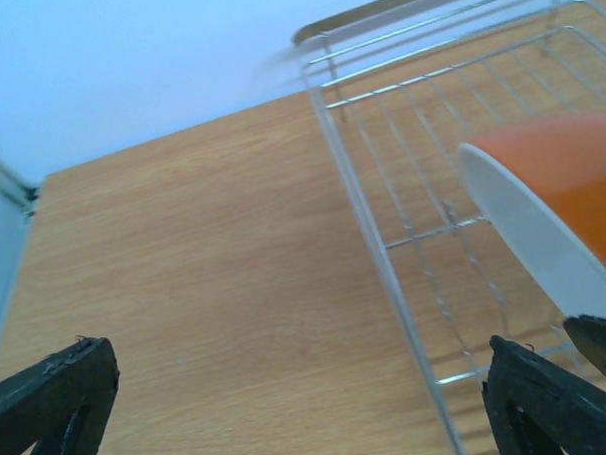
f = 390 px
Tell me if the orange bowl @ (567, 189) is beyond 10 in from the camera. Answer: no
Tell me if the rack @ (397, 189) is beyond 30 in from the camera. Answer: no
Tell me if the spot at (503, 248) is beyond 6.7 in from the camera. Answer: yes
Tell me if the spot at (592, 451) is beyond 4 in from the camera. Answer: no
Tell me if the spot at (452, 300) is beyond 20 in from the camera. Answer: no
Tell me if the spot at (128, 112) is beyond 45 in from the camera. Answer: no
